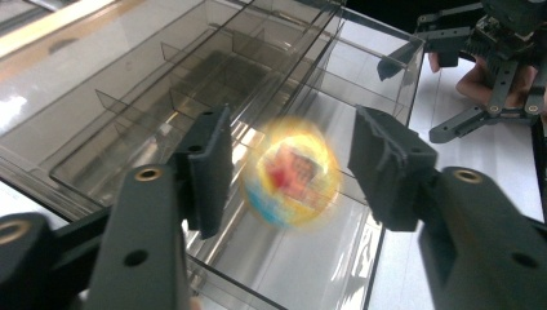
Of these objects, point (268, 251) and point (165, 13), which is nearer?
point (268, 251)

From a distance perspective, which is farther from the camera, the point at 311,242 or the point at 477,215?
the point at 311,242

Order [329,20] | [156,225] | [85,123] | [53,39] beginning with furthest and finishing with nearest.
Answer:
1. [329,20]
2. [85,123]
3. [53,39]
4. [156,225]

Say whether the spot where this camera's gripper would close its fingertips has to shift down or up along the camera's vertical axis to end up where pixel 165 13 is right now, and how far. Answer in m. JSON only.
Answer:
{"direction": "up", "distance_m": 0.115}

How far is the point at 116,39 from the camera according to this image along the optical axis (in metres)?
0.20

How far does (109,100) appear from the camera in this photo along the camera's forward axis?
0.690ft

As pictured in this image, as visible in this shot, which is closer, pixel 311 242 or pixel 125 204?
pixel 125 204

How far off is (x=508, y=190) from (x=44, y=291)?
13.50 inches

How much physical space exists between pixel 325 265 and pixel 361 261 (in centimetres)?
2.8

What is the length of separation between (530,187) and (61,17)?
579 millimetres

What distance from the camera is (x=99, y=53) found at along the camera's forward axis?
19.4 cm

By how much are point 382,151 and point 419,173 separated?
0.01 metres

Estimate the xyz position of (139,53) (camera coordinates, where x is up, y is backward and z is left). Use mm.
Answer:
(81, -223, 107)

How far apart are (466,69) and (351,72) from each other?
218 mm

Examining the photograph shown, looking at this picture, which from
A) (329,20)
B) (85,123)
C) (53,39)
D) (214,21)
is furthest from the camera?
(214,21)

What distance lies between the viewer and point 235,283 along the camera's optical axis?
9.8 centimetres

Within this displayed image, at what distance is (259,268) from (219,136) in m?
0.13

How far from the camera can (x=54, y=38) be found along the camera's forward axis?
0.16 meters

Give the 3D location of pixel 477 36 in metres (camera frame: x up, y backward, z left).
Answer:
(0.105, -0.246, -0.181)

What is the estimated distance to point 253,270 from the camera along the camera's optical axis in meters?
0.20

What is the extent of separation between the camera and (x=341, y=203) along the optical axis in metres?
0.23

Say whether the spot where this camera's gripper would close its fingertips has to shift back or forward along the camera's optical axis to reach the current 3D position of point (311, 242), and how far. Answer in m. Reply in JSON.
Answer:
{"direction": "forward", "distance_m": 0.104}

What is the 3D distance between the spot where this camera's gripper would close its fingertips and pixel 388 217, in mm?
45

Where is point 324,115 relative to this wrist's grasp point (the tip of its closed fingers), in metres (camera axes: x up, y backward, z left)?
(0.037, -0.184, -0.048)

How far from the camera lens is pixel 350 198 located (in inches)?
9.39

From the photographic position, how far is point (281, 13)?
24.4 centimetres

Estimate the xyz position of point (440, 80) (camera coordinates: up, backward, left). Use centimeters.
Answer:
(9.7, -36.2, -21.7)
